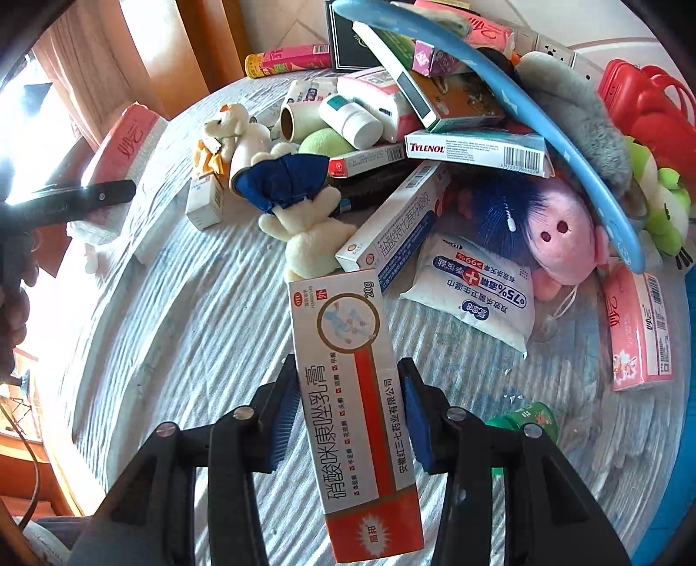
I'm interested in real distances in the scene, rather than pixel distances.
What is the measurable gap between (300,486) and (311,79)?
541mm

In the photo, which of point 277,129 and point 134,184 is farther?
point 277,129

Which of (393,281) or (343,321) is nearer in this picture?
(343,321)

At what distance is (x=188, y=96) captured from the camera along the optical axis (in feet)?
1.845

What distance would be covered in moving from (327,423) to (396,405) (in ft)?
0.090

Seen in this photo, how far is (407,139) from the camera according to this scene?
179 mm

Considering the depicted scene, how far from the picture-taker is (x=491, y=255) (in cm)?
18.8

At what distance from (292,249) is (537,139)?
0.209m

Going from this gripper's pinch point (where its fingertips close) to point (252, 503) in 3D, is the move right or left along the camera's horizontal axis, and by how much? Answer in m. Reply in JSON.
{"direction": "left", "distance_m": 0.024}

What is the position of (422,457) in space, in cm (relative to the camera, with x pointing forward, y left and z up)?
(7.0, -2.3, -5.0)

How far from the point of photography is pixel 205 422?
0.568ft

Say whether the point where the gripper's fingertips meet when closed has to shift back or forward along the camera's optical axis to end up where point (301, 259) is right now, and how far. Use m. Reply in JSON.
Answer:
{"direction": "forward", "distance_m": 0.063}

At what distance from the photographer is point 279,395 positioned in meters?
0.087

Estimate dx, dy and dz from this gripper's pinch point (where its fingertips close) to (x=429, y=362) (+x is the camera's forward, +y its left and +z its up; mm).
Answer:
(54, -58, -11)

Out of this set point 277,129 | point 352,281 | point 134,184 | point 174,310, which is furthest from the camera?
point 277,129

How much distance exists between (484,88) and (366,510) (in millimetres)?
308

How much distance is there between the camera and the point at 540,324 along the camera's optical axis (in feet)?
0.601

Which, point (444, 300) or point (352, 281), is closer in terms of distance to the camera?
point (352, 281)

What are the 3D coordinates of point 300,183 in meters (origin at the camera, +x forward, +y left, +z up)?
(0.180, 0.034, 0.081)

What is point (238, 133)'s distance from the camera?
0.786ft

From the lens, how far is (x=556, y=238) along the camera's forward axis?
131 millimetres

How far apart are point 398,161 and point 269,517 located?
1.048ft

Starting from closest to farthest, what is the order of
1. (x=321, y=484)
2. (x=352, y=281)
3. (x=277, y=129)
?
1. (x=321, y=484)
2. (x=352, y=281)
3. (x=277, y=129)

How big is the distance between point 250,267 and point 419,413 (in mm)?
194

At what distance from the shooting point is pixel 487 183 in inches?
7.13

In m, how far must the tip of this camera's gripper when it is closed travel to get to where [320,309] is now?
0.037

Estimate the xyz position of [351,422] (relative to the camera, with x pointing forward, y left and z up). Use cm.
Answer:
(9.5, -0.1, -4.8)
